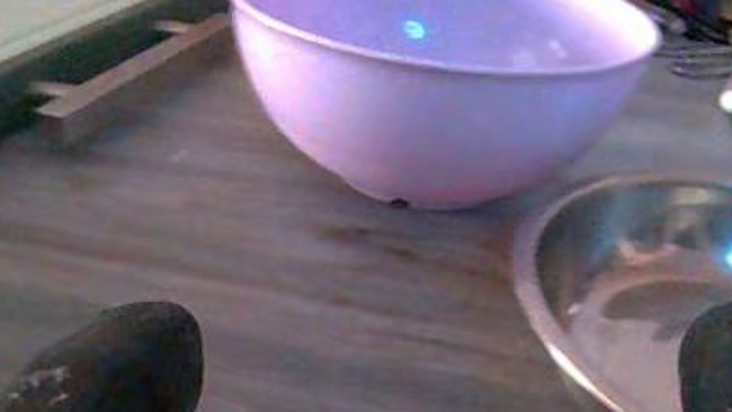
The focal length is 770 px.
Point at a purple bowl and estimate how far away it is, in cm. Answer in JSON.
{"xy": [440, 78], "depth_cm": 19.5}
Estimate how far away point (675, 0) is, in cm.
49.6
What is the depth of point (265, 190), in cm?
25.9
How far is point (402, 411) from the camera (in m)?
0.18
